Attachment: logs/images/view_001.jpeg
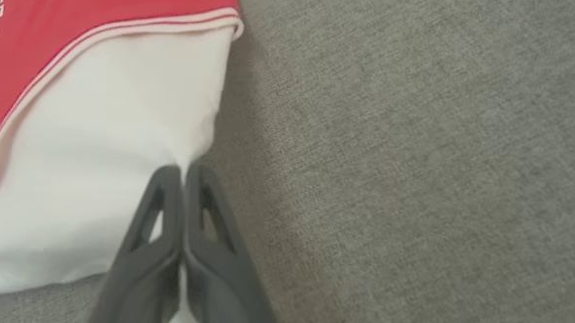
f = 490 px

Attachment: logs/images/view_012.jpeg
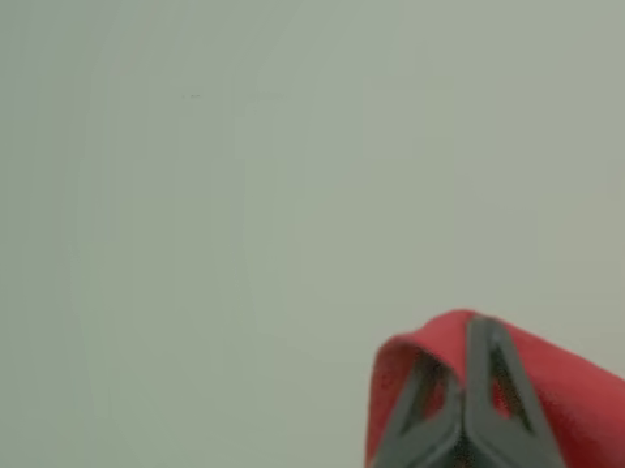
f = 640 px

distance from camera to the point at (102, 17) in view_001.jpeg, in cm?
18.1 cm
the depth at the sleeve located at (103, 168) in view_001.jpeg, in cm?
14.3 cm
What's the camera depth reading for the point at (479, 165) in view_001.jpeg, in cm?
13.9 cm
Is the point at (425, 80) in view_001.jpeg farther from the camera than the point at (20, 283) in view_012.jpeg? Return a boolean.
False
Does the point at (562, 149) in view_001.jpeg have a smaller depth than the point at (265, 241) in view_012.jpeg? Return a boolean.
True
